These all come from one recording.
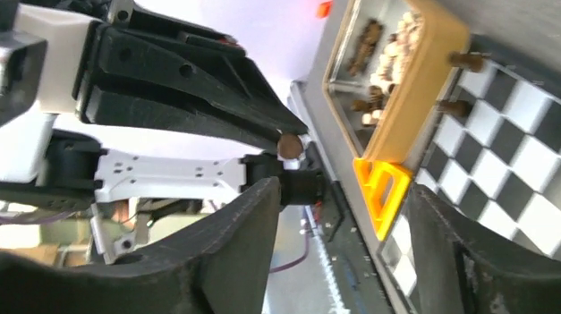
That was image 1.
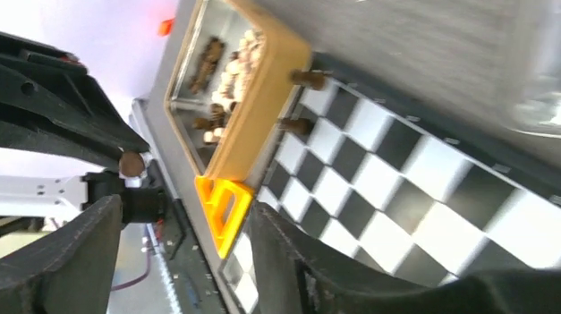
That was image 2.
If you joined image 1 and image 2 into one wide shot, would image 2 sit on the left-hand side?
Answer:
no
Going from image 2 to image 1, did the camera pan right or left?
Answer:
left
